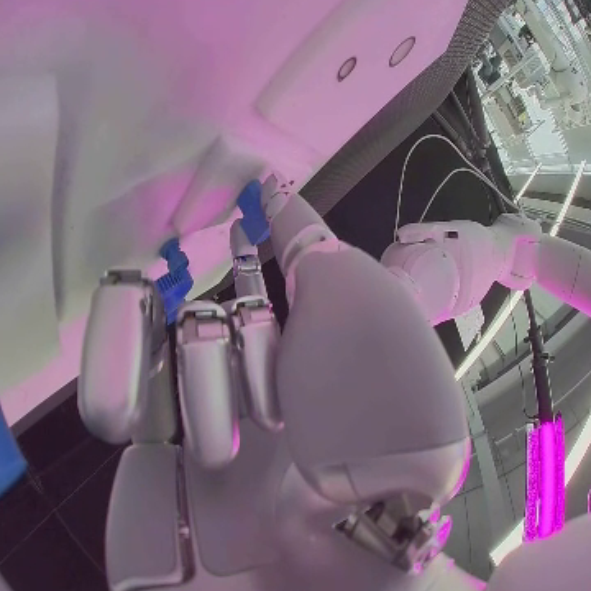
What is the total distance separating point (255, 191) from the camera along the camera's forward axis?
0.121 metres

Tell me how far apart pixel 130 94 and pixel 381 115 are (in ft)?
0.822

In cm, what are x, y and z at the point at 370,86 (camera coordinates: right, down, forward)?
(5.1, -11.2, 11.7)

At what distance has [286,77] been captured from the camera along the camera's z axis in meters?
0.073

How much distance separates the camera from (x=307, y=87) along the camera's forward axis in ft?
0.273

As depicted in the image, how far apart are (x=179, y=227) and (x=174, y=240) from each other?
0.061 feet

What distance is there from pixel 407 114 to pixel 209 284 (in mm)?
372

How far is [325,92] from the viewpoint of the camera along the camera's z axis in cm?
9.5

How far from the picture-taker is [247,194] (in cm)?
12.3

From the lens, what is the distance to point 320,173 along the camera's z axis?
0.254m

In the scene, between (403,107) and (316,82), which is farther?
(403,107)

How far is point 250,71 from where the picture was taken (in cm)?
6.1

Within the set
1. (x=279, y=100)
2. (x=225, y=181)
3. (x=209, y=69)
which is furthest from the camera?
(x=225, y=181)

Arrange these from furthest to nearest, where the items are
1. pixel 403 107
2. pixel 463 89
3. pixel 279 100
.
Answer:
pixel 463 89
pixel 403 107
pixel 279 100

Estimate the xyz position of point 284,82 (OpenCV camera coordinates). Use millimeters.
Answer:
(-5, -70, 74)

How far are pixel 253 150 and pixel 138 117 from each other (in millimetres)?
64

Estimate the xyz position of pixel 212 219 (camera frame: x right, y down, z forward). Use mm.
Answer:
(-50, -37, 125)

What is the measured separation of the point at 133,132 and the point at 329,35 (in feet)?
0.248

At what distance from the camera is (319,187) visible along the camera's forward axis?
31.4cm

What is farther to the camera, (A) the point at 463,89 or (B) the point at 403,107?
(A) the point at 463,89

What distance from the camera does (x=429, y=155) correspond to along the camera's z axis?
668 millimetres

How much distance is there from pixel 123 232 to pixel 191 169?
37mm
